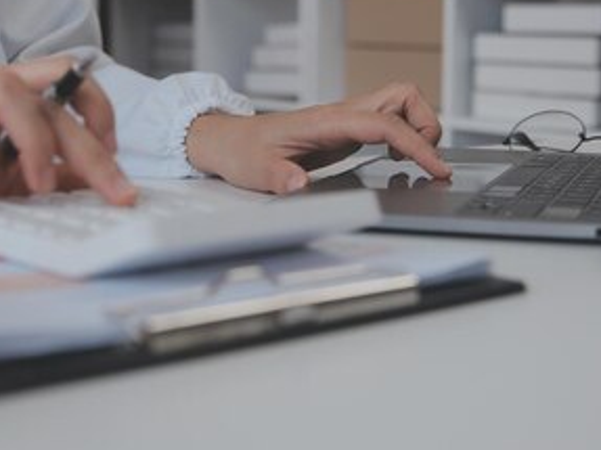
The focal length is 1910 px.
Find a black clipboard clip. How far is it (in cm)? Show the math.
Location: (264, 304)
Edge pixels: (124, 325), (419, 281)
Span in pixels = sqrt((419 - 124)^2 + (325 - 281)^2) = 298 px
Real span ≈ 10.2 cm
Distance from the camera = focal length * real span / span in pixels = 1910 * 10.2 / 298 = 65.4 cm
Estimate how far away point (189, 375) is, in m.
0.613
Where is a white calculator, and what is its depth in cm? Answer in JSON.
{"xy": [143, 227], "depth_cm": 63.5}
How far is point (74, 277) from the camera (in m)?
0.662
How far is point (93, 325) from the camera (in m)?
0.606
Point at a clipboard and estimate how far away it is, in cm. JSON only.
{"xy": [164, 325], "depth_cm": 62.0}
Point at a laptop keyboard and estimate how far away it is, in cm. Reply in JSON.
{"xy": [593, 189], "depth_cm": 97.7}
